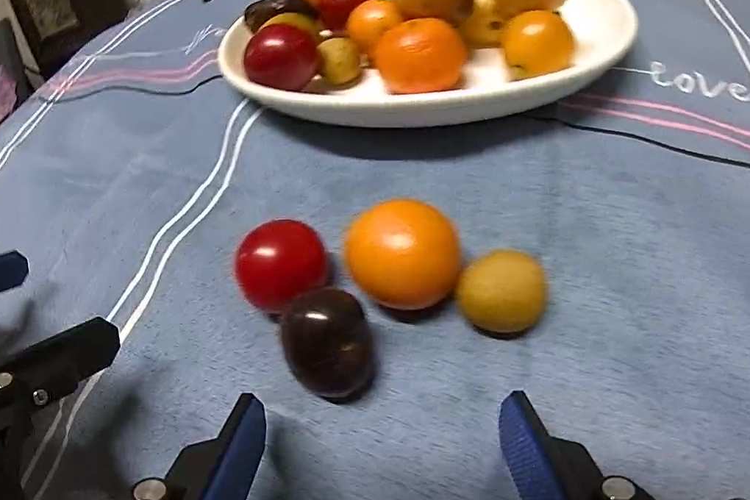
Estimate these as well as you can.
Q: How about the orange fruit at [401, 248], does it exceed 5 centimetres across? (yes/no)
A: No
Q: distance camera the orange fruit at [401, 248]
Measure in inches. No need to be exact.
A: 5 inches
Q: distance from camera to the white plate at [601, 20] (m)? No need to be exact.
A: 0.22 metres
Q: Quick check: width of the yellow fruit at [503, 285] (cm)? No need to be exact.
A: 3 centimetres
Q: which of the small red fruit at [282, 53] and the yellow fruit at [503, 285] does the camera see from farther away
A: The small red fruit
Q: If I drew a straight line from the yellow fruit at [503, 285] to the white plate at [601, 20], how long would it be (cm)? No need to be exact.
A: 21 centimetres
